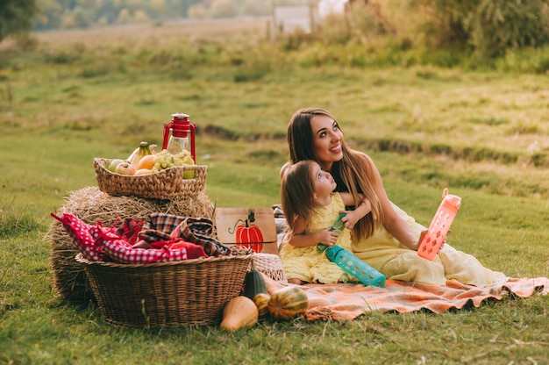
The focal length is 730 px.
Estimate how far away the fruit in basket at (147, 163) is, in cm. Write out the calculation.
Edges: (138, 163), (154, 163)
Physical size ≈ 13.1 cm
Size in the image = 154 − 138 = 16 px
Depth = focal length × physical size ÷ size in the image = 730 × 13.1 ÷ 16 = 597.7 cm
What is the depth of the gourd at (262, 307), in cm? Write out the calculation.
Edges: (261, 292), (261, 317)
Physical size ≈ 17.5 cm
Size in the image = 317 − 292 = 25 px
Depth = focal length × physical size ÷ size in the image = 730 × 17.5 ÷ 25 = 511.0 cm
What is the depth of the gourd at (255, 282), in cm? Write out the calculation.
Edges: (251, 260), (251, 299)
Physical size ≈ 29.0 cm
Size in the image = 299 − 260 = 39 px
Depth = focal length × physical size ÷ size in the image = 730 × 29.0 ÷ 39 = 542.8 cm
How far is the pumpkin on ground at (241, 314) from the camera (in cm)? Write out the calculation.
Edges: (222, 313), (258, 313)
Physical size ≈ 24.4 cm
Size in the image = 258 − 222 = 36 px
Depth = focal length × physical size ÷ size in the image = 730 × 24.4 ÷ 36 = 494.8 cm
